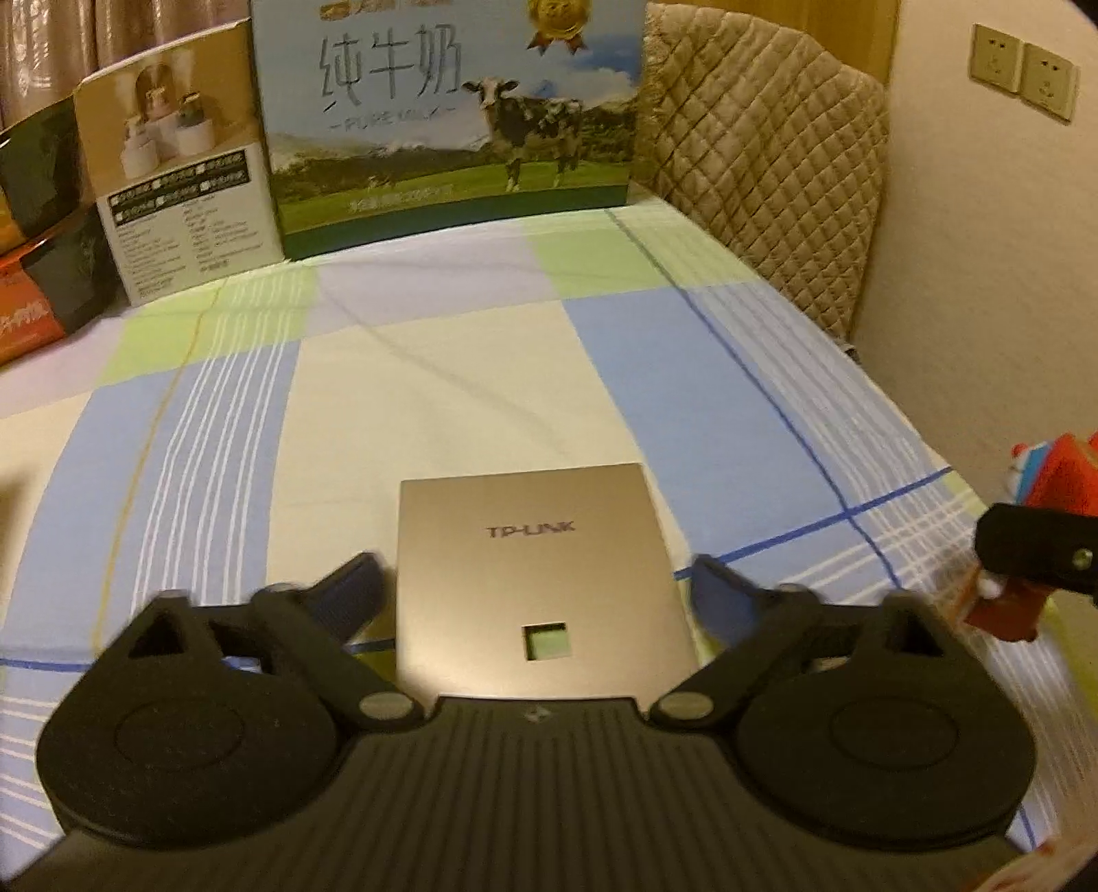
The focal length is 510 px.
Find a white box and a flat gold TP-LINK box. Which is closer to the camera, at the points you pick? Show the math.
White box: pixel (178, 199), depth ≈ 25.3 cm
Flat gold TP-LINK box: pixel (542, 549), depth ≈ 15.7 cm
Comparison: 15.7 < 25.3
Answer: flat gold TP-LINK box
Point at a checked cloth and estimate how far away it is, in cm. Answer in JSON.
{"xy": [425, 384], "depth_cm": 22.5}
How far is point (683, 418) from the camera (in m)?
0.215
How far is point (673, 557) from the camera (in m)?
0.166
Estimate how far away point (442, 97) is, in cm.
28.0
